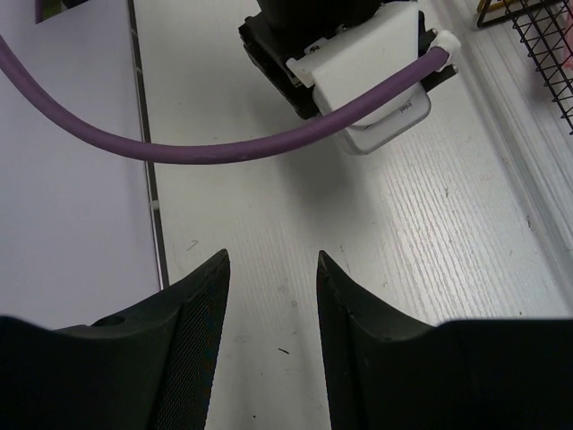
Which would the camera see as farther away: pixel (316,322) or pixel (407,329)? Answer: pixel (316,322)
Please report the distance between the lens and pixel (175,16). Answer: about 384 mm
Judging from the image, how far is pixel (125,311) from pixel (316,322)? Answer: about 210 mm
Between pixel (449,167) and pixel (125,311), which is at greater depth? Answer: pixel (449,167)
